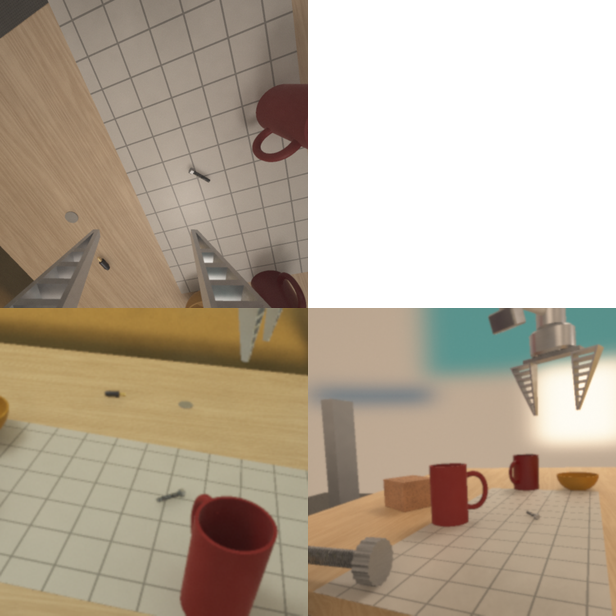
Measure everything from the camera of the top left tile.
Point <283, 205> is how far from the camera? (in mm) 314 millimetres
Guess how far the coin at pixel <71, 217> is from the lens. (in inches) 13.8 inches
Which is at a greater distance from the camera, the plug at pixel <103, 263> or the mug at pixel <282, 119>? the plug
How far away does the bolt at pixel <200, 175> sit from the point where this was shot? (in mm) 297 millimetres
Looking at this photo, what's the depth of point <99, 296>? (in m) 0.428 metres
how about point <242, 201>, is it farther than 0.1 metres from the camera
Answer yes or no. yes
